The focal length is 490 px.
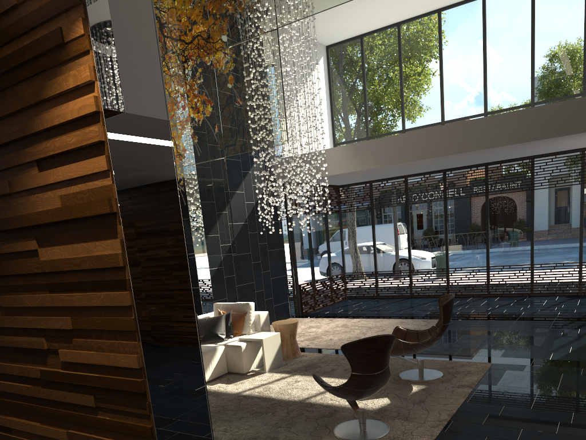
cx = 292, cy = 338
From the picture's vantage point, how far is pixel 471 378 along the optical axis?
5.44 m

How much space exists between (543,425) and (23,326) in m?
3.86

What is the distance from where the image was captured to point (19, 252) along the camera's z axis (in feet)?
6.90

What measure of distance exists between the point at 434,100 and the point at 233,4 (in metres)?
9.13

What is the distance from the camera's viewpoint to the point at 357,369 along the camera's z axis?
12.8ft

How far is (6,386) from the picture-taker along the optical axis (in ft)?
7.87

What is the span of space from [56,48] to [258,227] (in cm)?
795

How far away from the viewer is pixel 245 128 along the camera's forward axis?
9.21ft

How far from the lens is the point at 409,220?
37.3 feet

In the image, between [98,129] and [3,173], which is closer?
[98,129]

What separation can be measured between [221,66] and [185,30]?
343 mm

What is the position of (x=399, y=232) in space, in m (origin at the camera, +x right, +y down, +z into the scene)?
(2.50, -2.48, 11.57)

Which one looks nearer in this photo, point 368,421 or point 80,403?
point 80,403

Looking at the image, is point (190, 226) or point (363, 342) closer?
point (190, 226)

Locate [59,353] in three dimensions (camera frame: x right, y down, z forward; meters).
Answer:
(-0.98, 0.06, 2.08)

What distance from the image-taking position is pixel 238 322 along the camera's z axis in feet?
22.7

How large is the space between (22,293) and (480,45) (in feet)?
35.1

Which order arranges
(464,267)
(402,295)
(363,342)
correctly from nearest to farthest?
(363,342) < (464,267) < (402,295)

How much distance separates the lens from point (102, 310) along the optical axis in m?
1.89

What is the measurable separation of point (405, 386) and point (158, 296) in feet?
13.0

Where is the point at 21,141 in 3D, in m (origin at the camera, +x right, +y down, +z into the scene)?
(-1.06, -0.77, 1.92)

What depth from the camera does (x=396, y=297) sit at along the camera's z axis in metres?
11.9

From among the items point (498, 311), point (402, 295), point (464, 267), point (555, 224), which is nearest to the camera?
point (498, 311)
